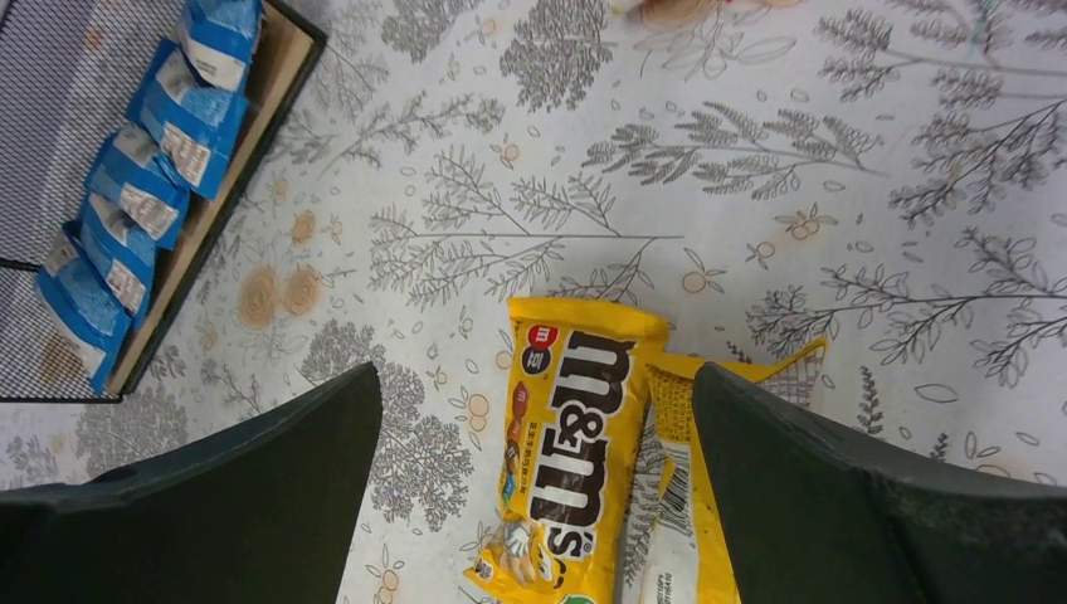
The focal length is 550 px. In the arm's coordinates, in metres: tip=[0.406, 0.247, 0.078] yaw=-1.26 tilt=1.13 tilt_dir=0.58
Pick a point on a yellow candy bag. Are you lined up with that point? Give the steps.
Yellow candy bag: at (586, 340)
Where the gripper would land if lowered vertically: (611, 382)
Offset right in the picture ≈ -0.010 m
Offset up in the picture ≈ 0.016 m
Picture right, in the arm's axes = (cos(yaw), sin(yaw)) = (cos(-1.26), sin(-1.26)) = (0.306, -0.952)
Picture up, in the arm's axes = (-sin(yaw), cos(yaw)) = (0.952, 0.306)
Move = offset right × picture right + offset up × picture up = -0.010 × (0.306, -0.952) + 0.016 × (0.952, 0.306) = (0.012, 0.014) m
Target = tip + move = (0.406, 0.247) + (0.012, 0.014) = (0.418, 0.261) m
Distance to move = √(0.012² + 0.014²) = 0.018 m
Lined up (within 0.02 m)? 0.018 < 0.02, so yes
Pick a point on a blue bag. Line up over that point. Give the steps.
Blue bag: at (135, 179)
Where the gripper would land if lowered vertically: (611, 382)
Offset right in the picture ≈ -0.308 m
Offset up in the picture ≈ 0.136 m
Picture right, in the arm's axes = (cos(yaw), sin(yaw)) = (cos(-1.26), sin(-1.26)) = (0.306, -0.952)
Picture up, in the arm's axes = (-sin(yaw), cos(yaw)) = (0.952, 0.306)
Move = offset right × picture right + offset up × picture up = -0.308 × (0.306, -0.952) + 0.136 × (0.952, 0.306) = (0.035, 0.335) m
Target = tip + move = (0.406, 0.247) + (0.035, 0.335) = (0.441, 0.582) m
Distance to move = √(0.035² + 0.335²) = 0.337 m
Lined up before the move (within 0.02 m)? 0.337 ≥ 0.02, so no
